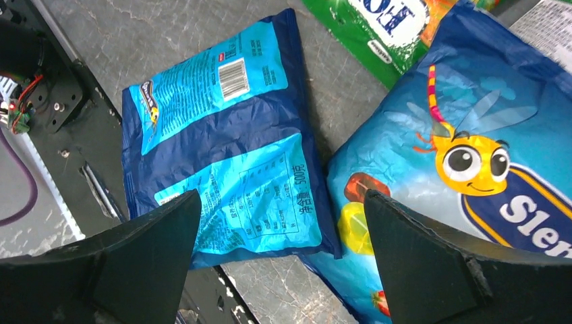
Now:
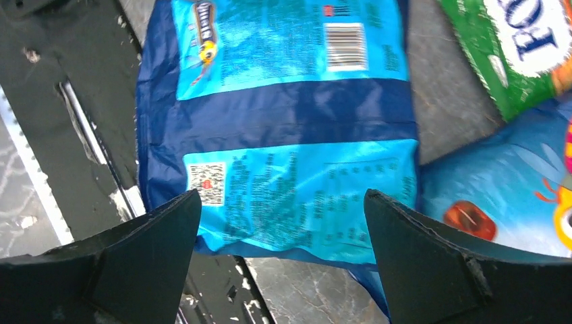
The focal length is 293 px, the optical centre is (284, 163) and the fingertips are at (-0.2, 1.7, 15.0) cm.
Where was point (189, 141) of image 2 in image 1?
[153, 183]
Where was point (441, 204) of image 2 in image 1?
[341, 181]
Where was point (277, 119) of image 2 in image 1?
[197, 149]
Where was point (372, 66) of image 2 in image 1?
[253, 87]
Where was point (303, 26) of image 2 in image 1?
[203, 75]
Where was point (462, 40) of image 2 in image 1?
[338, 39]
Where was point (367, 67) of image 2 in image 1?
[250, 89]
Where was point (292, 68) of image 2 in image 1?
[199, 108]
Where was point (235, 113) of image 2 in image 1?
[174, 152]
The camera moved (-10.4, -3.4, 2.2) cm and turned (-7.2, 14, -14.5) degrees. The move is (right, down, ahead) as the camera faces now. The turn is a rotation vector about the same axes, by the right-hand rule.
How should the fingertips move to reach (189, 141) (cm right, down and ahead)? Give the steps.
In image 1: (153, 183)
Lens distortion: small
Corrected for the turn = (153, 183) rotated by (7.2, -14, 14.5) degrees = (58, 97)
Parallax in x = 58 − 189 = -131 px
Pixels from centre = 58 − 284 = -226 px
Depth = (focal length × move right − pixels from centre × move ahead) ÷ parallax = (293 × (-10.4) − (-226) × 2.2) ÷ (-131) = (-3047.2 − (-497.2)) ÷ (-131) = -2550 ÷ (-131) = 19.5 cm
Right of the camera = (x − centre x) × depth ÷ focal length = (189 − 284) × 19.5 ÷ 293 = -6.3 cm
Down from the camera = (y − centre y) × depth ÷ focal length = (141 − 163) × 19.5 ÷ 293 = -1.5 cm
From the fingertips = (right, down, depth) − fingertips = (-6.3, -1.5, 19.5) − (-0.2, 1.7, 15.0) = (-6.1, -3.2, 4.5) cm
Between the fingers? no
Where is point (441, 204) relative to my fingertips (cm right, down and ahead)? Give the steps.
In image 1: (341, 181)
Lens distortion: small
Corrected for the turn = (341, 181) rotated by (7.2, -14, 14.5) degrees = (268, 149)
Parallax in x = 268 − 441 = -173 px
Pixels from centre = 268 − 284 = -16 px
Depth = (focal length × move right − pixels from centre × move ahead) ÷ parallax = (293 × (-10.4) − (-16) × 2.2) ÷ (-173) = (-3047.2 − (-35.2)) ÷ (-173) = -3012 ÷ (-173) = 17.4 cm
Right of the camera = (x − centre x) × depth ÷ focal length = (441 − 284) × 17.4 ÷ 293 = 9.3 cm
Down from the camera = (y − centre y) × depth ÷ focal length = (204 − 163) × 17.4 ÷ 293 = 2.4 cm
From the fingertips = (right, down, depth) − fingertips = (9.3, 2.4, 17.4) − (-0.2, 1.7, 15.0) = (9.5, 0.7, 2.4) cm
Between the fingers? no
